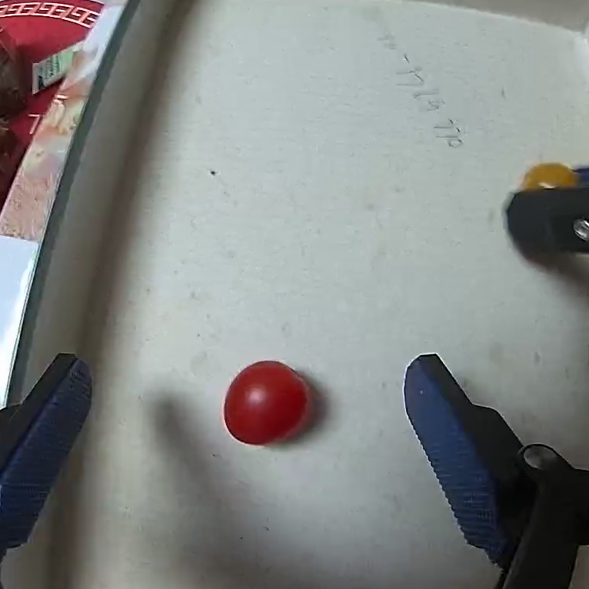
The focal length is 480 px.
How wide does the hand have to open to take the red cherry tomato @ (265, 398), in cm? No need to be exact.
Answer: 2 cm
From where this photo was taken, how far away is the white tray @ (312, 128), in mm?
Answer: 167 mm
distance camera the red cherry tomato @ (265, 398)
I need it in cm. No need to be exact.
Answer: 12 cm
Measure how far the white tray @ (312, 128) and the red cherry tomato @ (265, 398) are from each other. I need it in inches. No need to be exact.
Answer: 4 in
